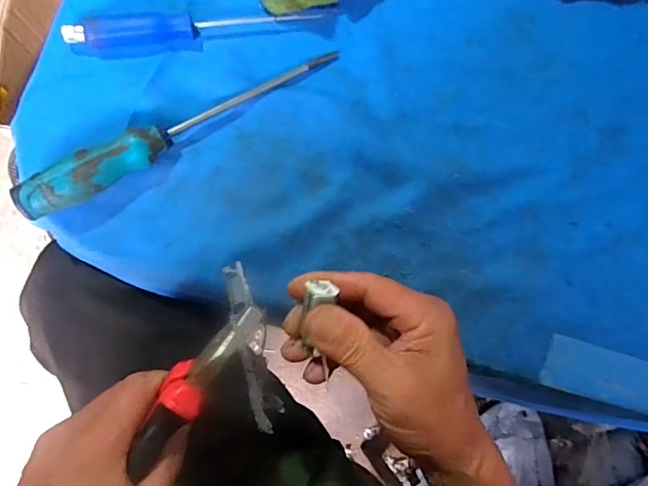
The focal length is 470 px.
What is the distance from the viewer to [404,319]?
272mm

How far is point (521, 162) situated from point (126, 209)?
31.3 centimetres

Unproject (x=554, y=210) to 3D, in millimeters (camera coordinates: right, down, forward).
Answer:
(189, -26, 387)

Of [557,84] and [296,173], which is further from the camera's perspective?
[557,84]

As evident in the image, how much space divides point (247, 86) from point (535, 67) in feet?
0.800

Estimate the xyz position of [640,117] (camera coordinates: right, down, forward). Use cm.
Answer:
(27.3, -10.8, 40.7)

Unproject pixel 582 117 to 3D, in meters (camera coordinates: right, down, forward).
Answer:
(0.220, -0.107, 0.403)

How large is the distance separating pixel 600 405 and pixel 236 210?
33.3 cm

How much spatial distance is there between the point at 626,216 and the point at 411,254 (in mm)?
188

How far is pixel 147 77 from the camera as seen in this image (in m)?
0.355

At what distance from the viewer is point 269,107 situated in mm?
365

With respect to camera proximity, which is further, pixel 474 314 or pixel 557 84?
pixel 557 84

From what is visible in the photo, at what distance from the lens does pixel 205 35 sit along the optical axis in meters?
0.366

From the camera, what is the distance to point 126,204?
345mm

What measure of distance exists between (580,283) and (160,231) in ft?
1.095

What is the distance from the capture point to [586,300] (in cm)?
38.0

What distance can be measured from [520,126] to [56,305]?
39.2 centimetres

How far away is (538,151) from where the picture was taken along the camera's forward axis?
1.288 feet

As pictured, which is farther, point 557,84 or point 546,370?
point 557,84

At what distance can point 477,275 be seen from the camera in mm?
371

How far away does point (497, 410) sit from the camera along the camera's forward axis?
1005 millimetres
